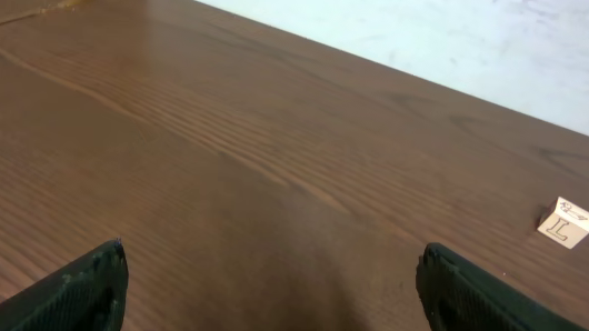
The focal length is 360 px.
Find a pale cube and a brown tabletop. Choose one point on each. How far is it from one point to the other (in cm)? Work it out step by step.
Pale cube: pixel (567, 223), depth ≈ 32.6 cm
Brown tabletop: pixel (193, 156), depth ≈ 34.8 cm
Offset across the image ≈ 35.1 cm
Depth offset = 34.8 - 32.6 = 2.2 cm
Distance = √(offset across the image² + depth offset²) = √(35.1² + 2.2²) = 35.2 cm
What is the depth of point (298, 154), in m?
0.376
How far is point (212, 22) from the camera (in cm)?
60.9
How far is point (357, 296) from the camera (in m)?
0.261
